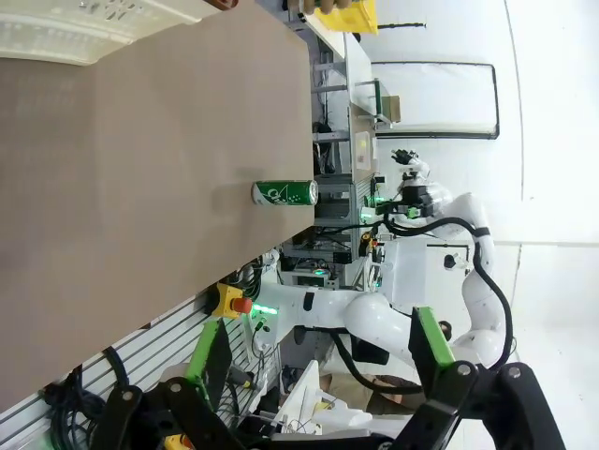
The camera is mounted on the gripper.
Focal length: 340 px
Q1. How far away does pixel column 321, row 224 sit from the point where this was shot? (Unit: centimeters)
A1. 270.8 cm

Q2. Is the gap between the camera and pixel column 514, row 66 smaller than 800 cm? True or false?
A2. true

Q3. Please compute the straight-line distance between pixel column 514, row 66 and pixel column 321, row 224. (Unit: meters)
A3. 3.178 m

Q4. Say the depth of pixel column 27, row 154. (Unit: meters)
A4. 0.258 m

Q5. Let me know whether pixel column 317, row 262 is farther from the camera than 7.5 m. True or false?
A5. false

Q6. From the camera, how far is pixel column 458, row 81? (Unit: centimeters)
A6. 357.6 cm

